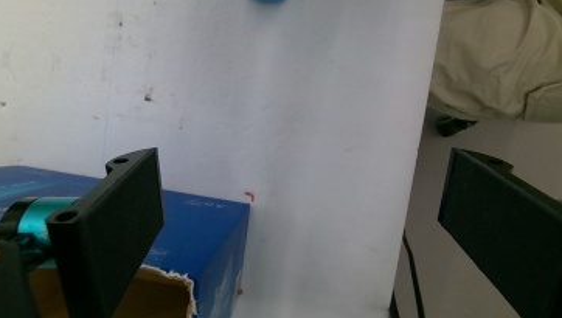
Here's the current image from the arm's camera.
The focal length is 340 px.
quick check: the surface at (483,312) or the surface at (398,185) closer to cam?

The surface at (398,185).

Estimate the depth separation of the surface at (491,100) relative to the surface at (129,42).

About 4.4 inches.

I want to know how far the surface at (154,93) is from the camera.

About 12.6 inches.

What is the distance between the camera and the surface at (199,227)?

About 9.1 inches.

how far away is the surface at (454,112) from the camera in this shot

About 18.8 inches.

Quick check: how far is the surface at (398,185) from the surface at (483,312)?

About 36.1 inches.

